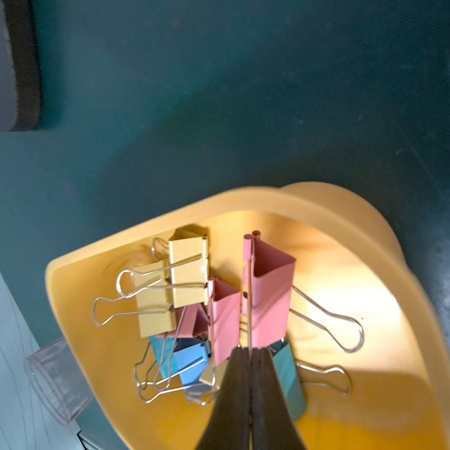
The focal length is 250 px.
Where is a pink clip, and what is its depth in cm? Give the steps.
Location: (273, 264)
Edge pixels: (268, 244), (277, 340)
Span in the image = √((277 - 268)² + (340 - 244)²) = 96 px
Actual span ≈ 4.9 cm
Depth = focal length · actual span / span in the image = 250 · 4.9 / 96 = 12.8 cm
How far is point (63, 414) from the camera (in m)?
0.239
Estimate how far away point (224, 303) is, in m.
0.164
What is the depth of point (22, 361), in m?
0.517
